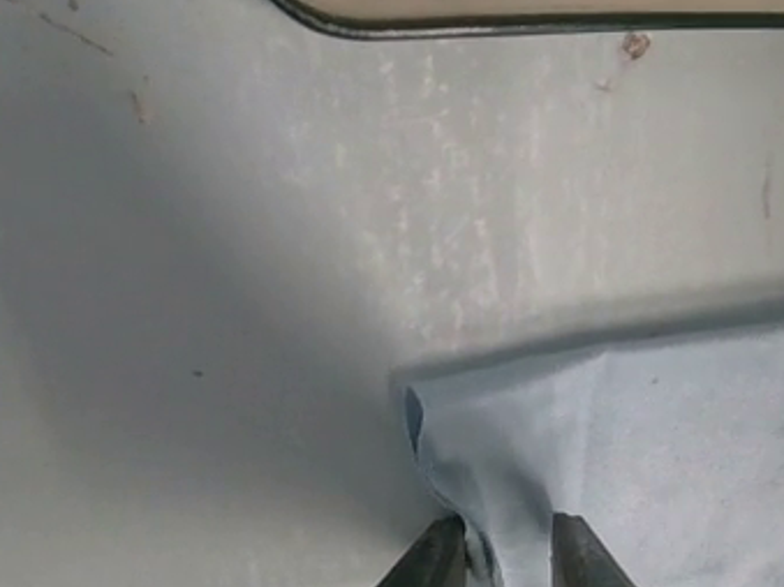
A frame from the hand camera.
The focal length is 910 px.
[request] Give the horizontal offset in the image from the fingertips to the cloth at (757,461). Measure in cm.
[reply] Probably 5.0 cm to the right.
